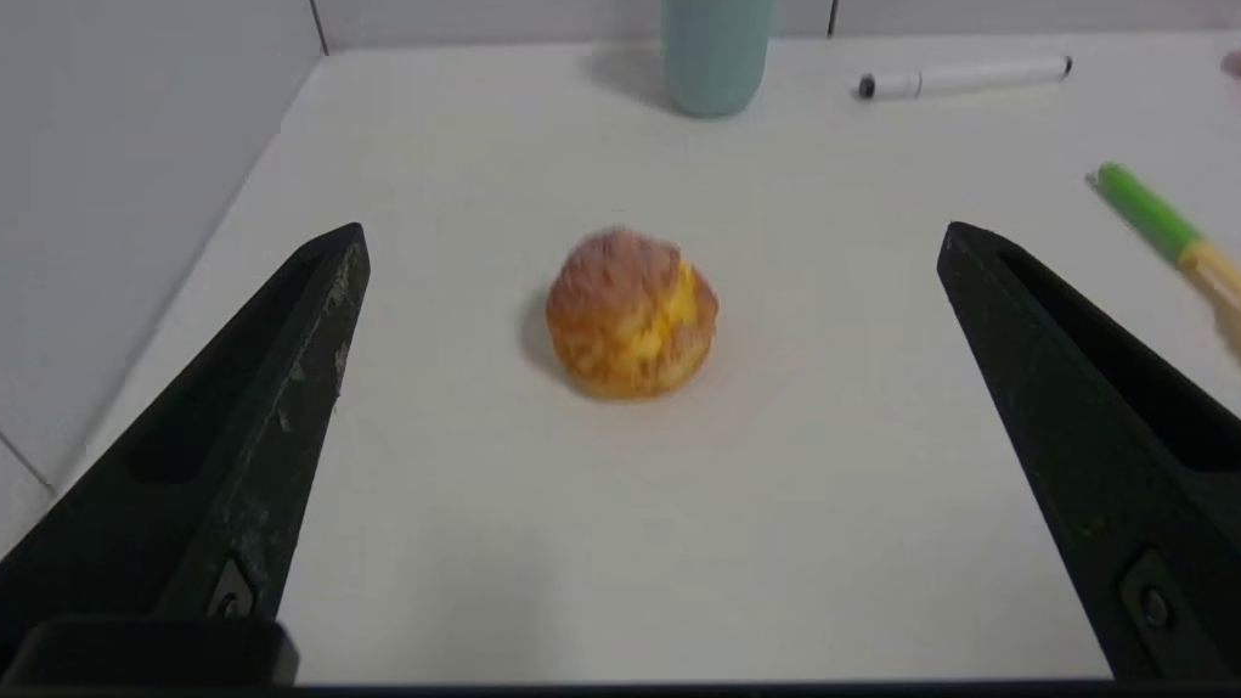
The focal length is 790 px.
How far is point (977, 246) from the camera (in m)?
0.111
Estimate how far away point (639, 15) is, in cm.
61.3
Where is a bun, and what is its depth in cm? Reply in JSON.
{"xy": [630, 327], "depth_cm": 33.3}
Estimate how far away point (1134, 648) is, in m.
0.078
